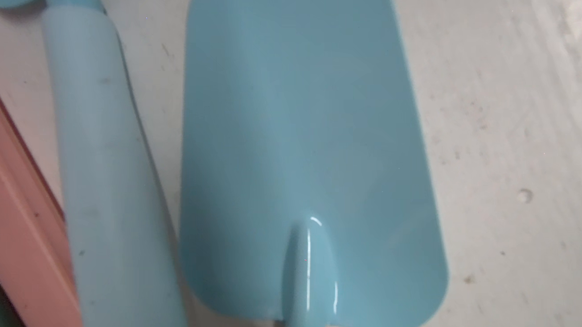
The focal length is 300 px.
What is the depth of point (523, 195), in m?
0.075
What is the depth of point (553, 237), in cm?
7.5
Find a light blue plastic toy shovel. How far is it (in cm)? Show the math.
Pixel: (311, 244)
Edge pixels: (181, 211), (426, 163)
Size in pixels = sqrt((426 - 181)^2 + (211 - 163)^2) = 250 px
Actual size: about 7.4 cm
Depth = focal length * actual size / size in pixels = 300 * 7.4 / 250 = 8.9 cm
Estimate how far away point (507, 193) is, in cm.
7.5
